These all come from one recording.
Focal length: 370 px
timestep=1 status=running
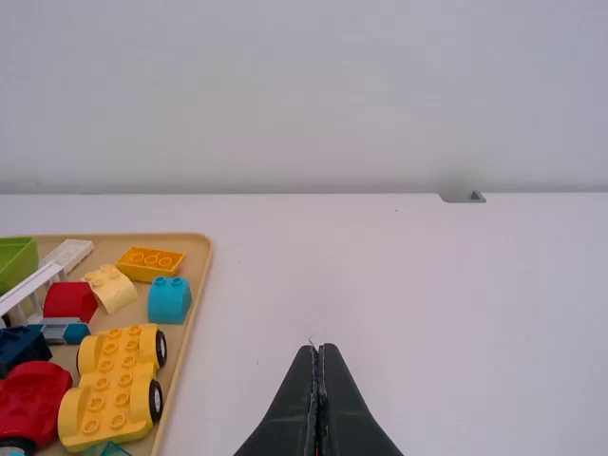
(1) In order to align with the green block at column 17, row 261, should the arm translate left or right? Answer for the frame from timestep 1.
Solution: That's left.
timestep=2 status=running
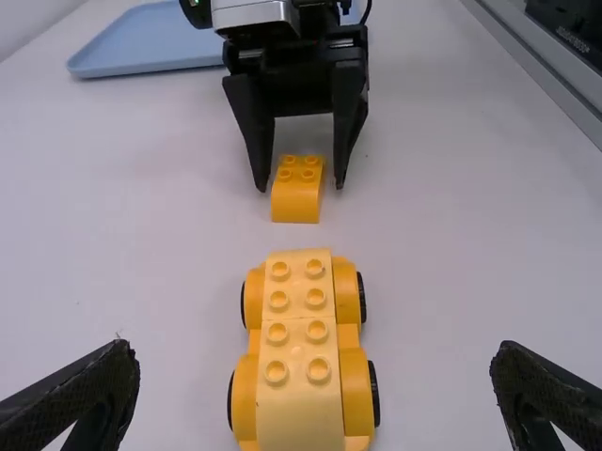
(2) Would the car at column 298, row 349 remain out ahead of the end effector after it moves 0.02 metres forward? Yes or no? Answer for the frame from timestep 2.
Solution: Yes
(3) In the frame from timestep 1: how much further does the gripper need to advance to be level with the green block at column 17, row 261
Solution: About 0.231 metres.
